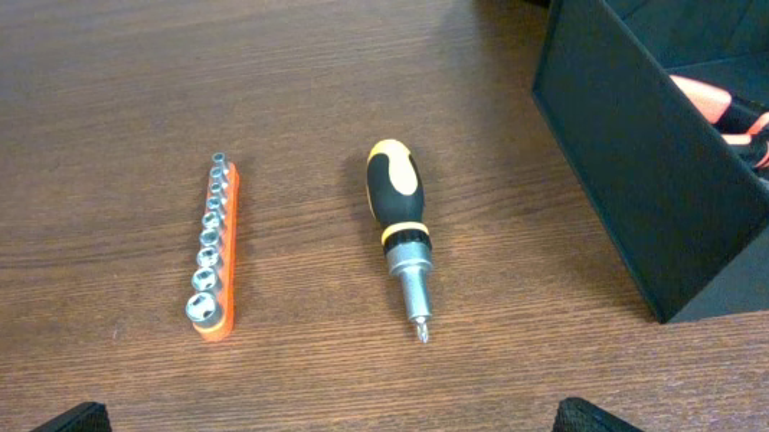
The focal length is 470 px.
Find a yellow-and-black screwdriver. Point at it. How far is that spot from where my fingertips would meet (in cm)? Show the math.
Where the fingertips would meet: pixel (330, 425), depth ≈ 9.5 cm
Yellow-and-black screwdriver: pixel (393, 179), depth ≈ 24.8 cm
Forward = object depth − fingertip depth = 24.8 − 9.5 = 15.3 cm
Right of the fingertips ≈ 3.2 cm
Down from the fingertips ≈ -7.7 cm
Total distance = √(forward² + right² + down²) = √(15.3² + 3.2² + (-7.7)²) = 17.4 cm
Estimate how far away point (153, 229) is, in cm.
28.9
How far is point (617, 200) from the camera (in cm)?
23.7
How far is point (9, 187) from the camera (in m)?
0.33
